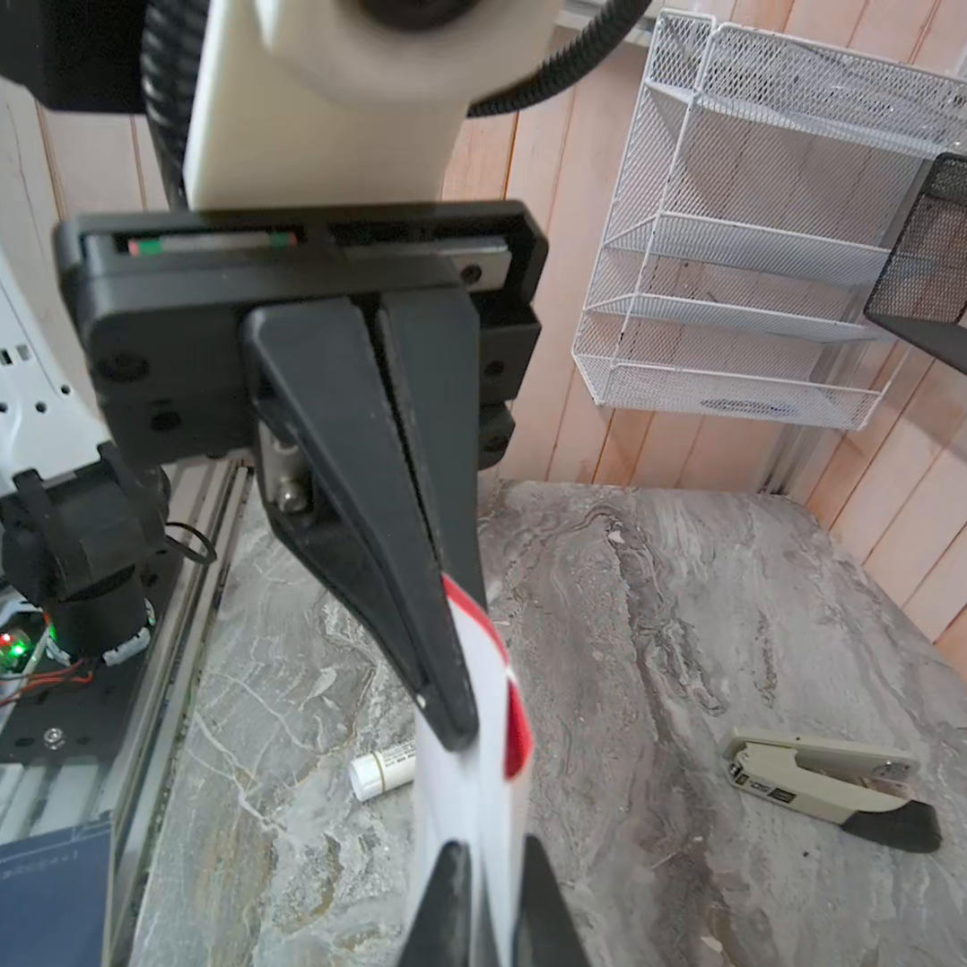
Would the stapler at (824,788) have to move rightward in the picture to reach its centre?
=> No
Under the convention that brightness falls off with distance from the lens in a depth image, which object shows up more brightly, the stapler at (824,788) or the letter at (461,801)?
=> The letter
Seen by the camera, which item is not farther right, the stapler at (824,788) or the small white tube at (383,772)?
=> The small white tube
